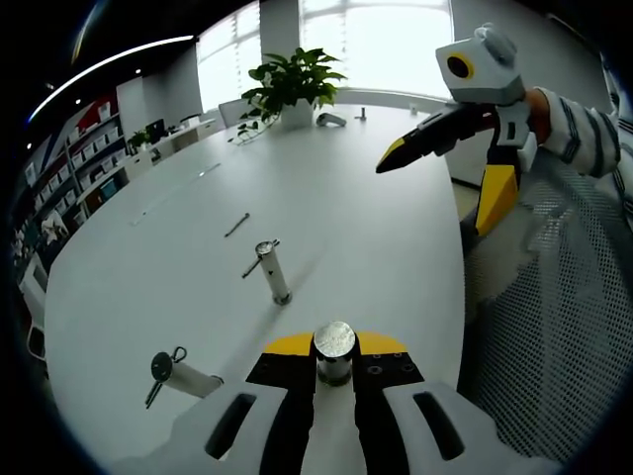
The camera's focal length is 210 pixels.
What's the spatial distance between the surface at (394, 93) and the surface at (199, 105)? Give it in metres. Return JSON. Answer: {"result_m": 3.746}
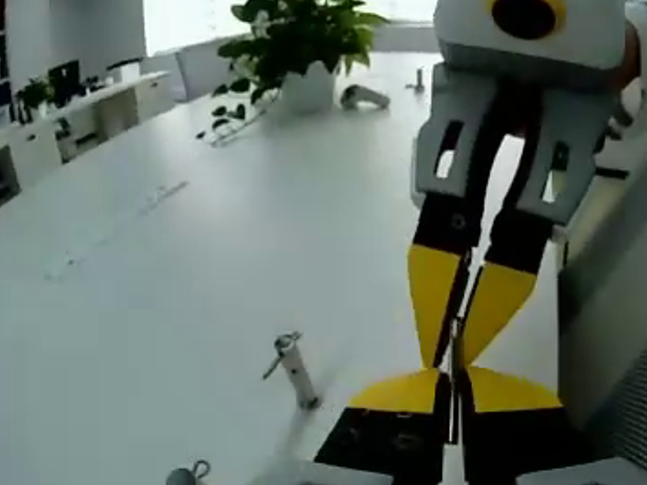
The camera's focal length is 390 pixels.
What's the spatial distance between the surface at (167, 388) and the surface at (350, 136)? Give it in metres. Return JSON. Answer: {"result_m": 0.575}
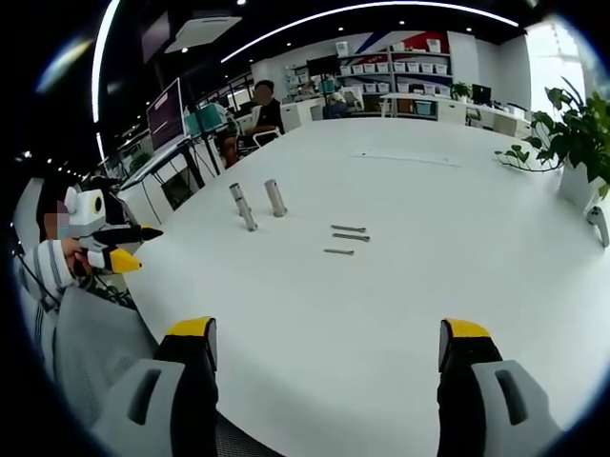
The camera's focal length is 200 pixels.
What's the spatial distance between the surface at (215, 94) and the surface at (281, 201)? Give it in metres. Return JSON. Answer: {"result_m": 6.107}
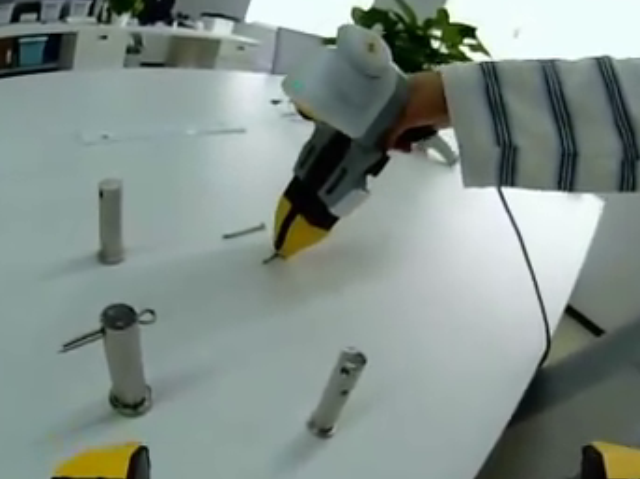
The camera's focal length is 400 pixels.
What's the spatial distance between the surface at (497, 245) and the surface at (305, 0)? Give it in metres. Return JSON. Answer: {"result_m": 3.716}
